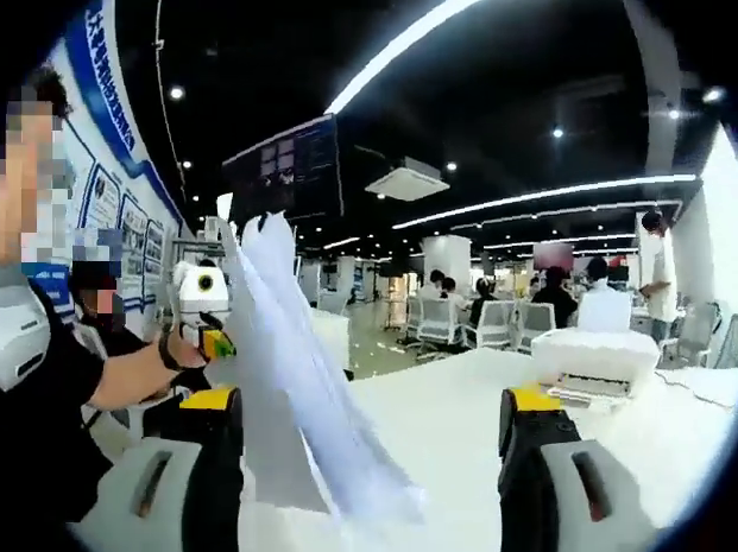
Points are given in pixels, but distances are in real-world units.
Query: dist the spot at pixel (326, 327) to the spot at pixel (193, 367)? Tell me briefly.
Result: Around 1.8 meters, point to point.
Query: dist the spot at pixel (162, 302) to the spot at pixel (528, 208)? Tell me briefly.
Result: Around 7.2 meters, point to point.
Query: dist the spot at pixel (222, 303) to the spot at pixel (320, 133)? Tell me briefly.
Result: Around 0.6 meters, point to point.
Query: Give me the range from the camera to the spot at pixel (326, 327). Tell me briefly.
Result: 2.1 meters.
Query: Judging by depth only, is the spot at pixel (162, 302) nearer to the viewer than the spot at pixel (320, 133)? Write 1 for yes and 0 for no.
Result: 0
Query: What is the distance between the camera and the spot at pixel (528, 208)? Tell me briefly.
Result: About 4.5 meters from the camera.
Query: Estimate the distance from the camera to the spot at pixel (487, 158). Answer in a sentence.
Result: It's about 3.0 meters away.
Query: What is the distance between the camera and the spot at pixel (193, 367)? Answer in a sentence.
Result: It's 0.3 meters away.
